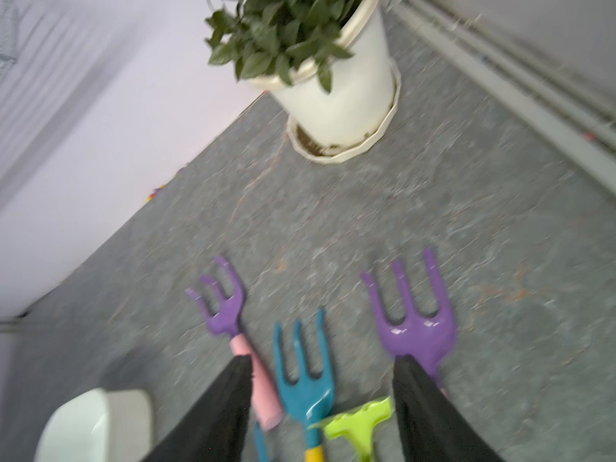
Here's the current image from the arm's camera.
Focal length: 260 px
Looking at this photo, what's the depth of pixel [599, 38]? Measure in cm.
20 cm
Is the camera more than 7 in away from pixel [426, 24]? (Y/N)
Y
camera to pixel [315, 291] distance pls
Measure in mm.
312 mm
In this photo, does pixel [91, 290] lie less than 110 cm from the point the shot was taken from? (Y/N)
Y
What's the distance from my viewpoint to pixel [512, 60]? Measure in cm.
27 cm
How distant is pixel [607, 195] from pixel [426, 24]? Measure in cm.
29 cm
